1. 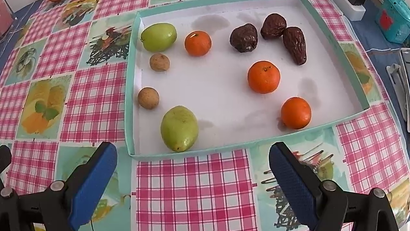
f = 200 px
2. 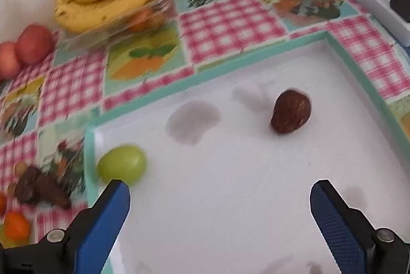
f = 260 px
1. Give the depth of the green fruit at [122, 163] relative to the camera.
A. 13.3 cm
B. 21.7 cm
B.
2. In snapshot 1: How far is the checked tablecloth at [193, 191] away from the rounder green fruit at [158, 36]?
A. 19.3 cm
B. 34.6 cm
A.
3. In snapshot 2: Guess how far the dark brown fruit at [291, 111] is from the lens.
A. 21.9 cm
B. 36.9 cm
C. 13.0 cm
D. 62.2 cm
A.
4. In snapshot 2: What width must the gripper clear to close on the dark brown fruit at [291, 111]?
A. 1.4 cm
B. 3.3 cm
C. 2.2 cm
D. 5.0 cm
B.
